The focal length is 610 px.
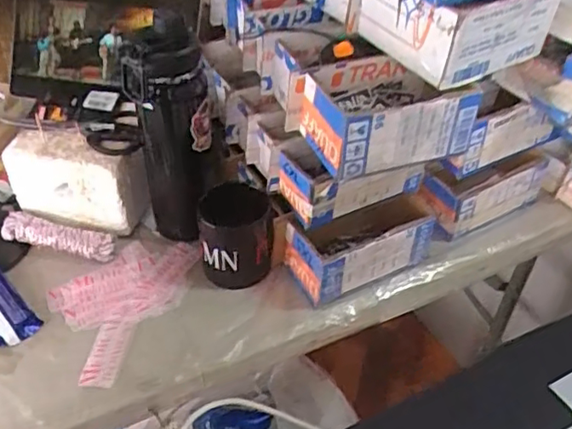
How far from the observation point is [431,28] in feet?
1.822

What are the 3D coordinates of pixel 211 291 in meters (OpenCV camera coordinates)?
(-0.086, 0.089, 0.698)

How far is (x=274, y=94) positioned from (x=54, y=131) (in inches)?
10.67

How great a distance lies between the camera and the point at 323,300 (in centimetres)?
67.5

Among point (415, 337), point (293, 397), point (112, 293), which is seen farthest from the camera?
point (415, 337)

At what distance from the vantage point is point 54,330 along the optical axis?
26.10 inches

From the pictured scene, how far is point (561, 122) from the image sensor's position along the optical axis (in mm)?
664

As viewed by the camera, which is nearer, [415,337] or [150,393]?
[150,393]

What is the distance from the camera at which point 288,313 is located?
0.674m

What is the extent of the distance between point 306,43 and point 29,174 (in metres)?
0.367

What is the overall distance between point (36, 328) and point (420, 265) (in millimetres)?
446

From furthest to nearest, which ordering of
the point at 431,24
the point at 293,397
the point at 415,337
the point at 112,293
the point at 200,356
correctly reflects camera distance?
the point at 415,337 → the point at 293,397 → the point at 112,293 → the point at 200,356 → the point at 431,24

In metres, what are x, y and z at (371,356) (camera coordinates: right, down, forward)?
(0.205, 0.340, 1.457)

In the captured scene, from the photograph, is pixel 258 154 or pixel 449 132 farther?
pixel 258 154

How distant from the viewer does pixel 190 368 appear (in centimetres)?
60.9

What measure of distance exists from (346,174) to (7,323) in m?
0.397

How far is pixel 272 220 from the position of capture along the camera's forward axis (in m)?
0.676

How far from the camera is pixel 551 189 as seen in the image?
0.802 meters

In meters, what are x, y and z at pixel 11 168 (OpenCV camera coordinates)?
(-0.333, -0.056, 0.737)

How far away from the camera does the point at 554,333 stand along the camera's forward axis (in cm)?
49.7

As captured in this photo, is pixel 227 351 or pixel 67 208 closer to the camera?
pixel 227 351

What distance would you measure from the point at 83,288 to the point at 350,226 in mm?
324

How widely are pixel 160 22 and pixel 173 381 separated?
363 millimetres
